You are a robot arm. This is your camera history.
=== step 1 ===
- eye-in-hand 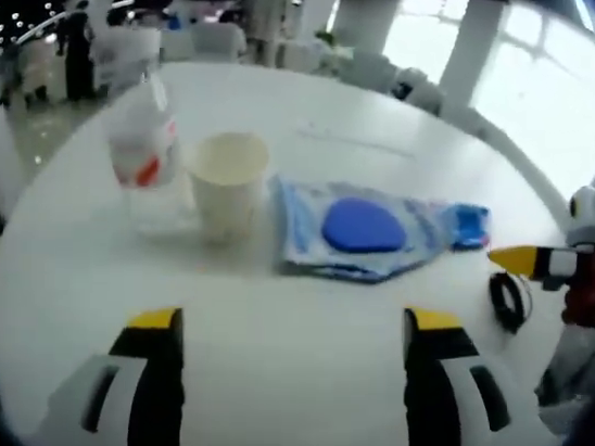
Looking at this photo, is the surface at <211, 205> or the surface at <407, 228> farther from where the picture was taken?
Of the surface at <211, 205> and the surface at <407, 228>, the one farther from the camera is the surface at <407, 228>.

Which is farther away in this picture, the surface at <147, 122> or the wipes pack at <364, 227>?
Looking at the surface at <147, 122> and the wipes pack at <364, 227>, the one further back is the wipes pack at <364, 227>.

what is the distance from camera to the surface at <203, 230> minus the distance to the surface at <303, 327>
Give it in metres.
The difference in camera distance, the surface at <203, 230> minus the surface at <303, 327>, is 0.028 meters.

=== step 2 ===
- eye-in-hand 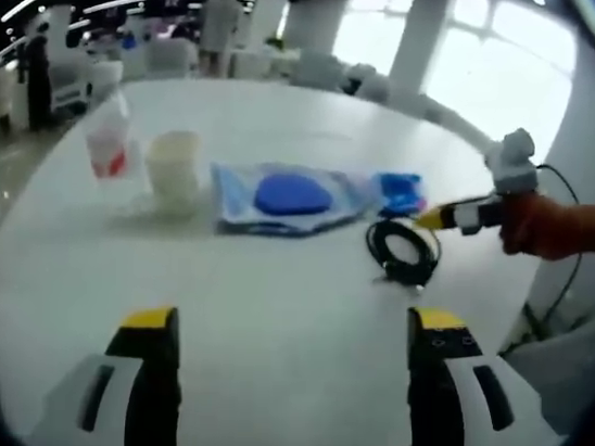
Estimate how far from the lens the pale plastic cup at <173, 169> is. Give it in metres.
The pale plastic cup at <173, 169> has a depth from the camera of 0.201 meters.

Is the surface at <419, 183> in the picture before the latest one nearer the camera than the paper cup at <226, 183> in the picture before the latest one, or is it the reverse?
In the comparison between the surface at <419, 183> in the picture before the latest one and the paper cup at <226, 183> in the picture before the latest one, the closer to the camera is the paper cup at <226, 183> in the picture before the latest one.

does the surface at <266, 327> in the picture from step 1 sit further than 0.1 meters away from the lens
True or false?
true

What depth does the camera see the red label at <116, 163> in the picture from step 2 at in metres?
In camera coordinates, the red label at <116, 163> in the picture from step 2 has a depth of 0.170 meters.

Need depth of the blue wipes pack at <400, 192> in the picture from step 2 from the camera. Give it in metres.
The depth at the blue wipes pack at <400, 192> in the picture from step 2 is 0.383 meters.

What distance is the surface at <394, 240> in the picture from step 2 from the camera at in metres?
The depth at the surface at <394, 240> in the picture from step 2 is 0.313 meters.

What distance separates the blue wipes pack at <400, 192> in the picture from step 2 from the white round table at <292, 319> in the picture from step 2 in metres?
In the real scene, the blue wipes pack at <400, 192> in the picture from step 2 and the white round table at <292, 319> in the picture from step 2 are separated by 0.301 meters, point to point.

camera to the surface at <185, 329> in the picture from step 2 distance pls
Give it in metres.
The distance from the camera to the surface at <185, 329> in the picture from step 2 is 0.162 meters.

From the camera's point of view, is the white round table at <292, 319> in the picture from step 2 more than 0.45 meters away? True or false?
false

